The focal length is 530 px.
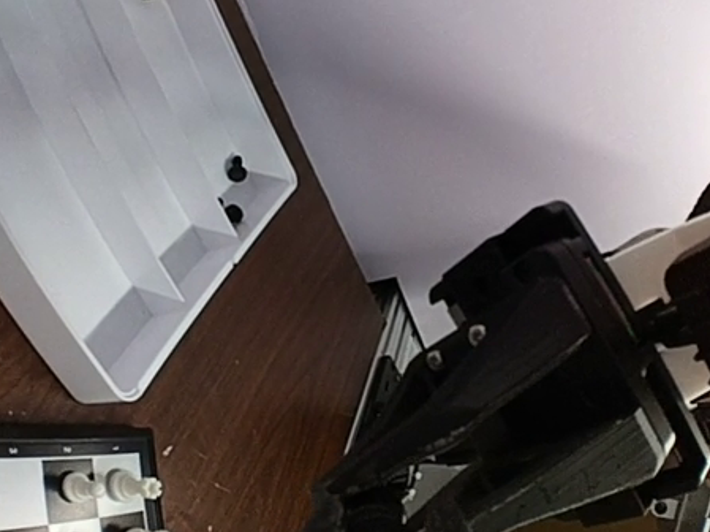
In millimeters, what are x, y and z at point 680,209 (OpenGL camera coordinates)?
(392, 65, -556)

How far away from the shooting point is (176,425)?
324mm

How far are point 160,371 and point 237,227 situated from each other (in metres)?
0.129

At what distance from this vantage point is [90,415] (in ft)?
0.869

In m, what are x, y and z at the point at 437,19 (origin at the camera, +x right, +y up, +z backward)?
(0.087, 0.263, -0.525)

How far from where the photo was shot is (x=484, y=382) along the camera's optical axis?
0.119m

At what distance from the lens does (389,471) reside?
0.358ft

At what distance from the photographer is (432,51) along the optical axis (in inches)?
21.38

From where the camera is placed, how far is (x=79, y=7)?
0.301m

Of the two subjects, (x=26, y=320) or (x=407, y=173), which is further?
(x=407, y=173)

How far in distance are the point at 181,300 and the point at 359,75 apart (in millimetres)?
372

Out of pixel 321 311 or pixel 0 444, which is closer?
pixel 0 444

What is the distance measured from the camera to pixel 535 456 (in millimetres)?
126

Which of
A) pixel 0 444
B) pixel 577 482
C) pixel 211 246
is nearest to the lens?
pixel 577 482

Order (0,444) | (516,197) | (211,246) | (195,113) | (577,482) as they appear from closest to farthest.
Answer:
(577,482) < (0,444) < (211,246) < (195,113) < (516,197)

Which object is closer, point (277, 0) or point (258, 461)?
point (258, 461)

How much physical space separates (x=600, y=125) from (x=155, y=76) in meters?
0.458

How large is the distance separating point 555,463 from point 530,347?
0.096 feet

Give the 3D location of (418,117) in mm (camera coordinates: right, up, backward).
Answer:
(71, 168, -586)

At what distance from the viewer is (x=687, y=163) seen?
1.730 feet

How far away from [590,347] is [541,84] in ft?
1.567

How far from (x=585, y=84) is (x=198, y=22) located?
0.400m

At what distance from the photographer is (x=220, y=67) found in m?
0.413
